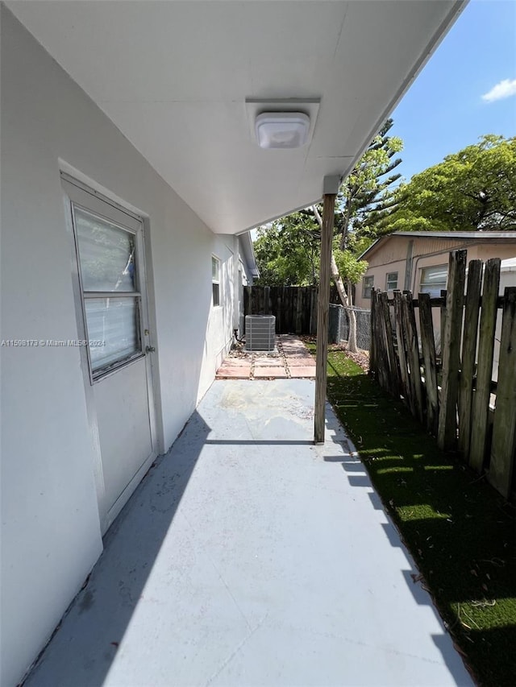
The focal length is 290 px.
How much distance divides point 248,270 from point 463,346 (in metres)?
11.8

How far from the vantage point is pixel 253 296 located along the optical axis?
1113cm

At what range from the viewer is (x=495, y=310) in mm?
2420

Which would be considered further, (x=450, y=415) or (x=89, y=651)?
(x=450, y=415)

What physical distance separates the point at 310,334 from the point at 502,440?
8617 millimetres

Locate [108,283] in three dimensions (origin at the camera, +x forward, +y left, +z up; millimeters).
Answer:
(2131, 1096, 437)

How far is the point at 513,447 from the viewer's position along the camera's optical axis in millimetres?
2176

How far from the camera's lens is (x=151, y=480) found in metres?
2.57

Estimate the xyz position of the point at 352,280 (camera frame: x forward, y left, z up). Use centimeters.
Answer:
(779, -254, 169)

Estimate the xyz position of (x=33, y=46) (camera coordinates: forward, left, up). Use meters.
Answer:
(1.25, 0.96, 1.28)

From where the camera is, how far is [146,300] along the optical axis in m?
2.63

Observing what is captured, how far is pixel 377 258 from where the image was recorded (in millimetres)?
10508

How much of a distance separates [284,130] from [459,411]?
2.84m

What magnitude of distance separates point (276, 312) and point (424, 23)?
1007cm

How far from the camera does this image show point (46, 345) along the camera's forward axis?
1372 millimetres

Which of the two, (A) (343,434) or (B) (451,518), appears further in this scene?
(A) (343,434)

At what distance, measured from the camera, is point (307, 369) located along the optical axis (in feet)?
19.7

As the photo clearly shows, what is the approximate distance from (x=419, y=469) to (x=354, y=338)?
5.24 meters

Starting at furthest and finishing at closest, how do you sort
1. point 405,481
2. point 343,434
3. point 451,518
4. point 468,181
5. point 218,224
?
point 468,181 > point 218,224 > point 343,434 > point 405,481 > point 451,518

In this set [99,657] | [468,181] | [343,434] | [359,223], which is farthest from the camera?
[359,223]

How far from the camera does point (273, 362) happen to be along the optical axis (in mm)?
6691

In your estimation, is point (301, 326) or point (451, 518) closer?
point (451, 518)

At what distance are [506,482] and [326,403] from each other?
227 centimetres
